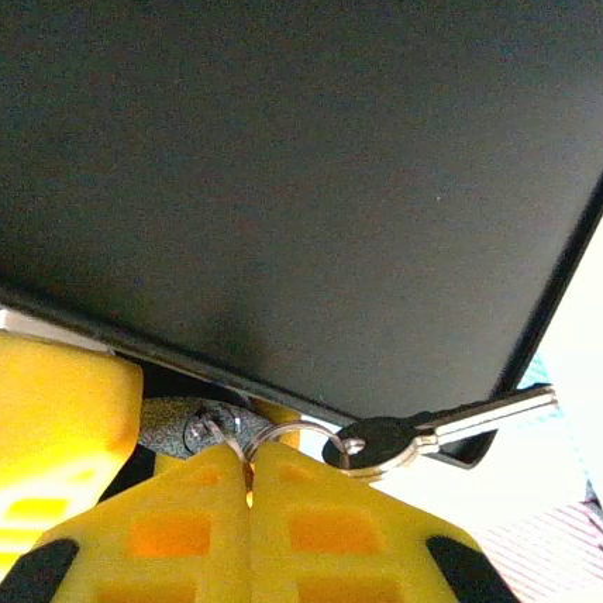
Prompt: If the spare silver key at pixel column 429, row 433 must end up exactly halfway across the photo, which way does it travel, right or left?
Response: left

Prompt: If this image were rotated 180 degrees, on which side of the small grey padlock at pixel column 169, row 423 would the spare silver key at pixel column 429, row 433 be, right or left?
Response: left

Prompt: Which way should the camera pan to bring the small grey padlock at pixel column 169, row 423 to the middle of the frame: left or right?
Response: left

